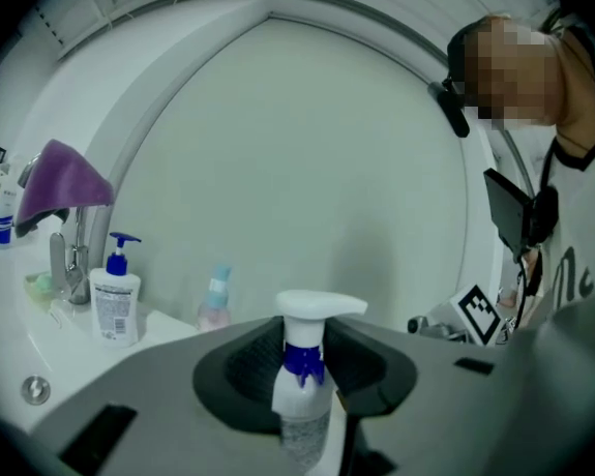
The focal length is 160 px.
From where this photo was taken, how far away is the blue collar located at (306, 362) in meters?
Answer: 0.087
From where this photo was taken, how far away is the small bottle located at (215, 300) in meters?
Answer: 0.168
From where this photo was taken, how far away is pixel (377, 322) in meters?
Answer: 0.487
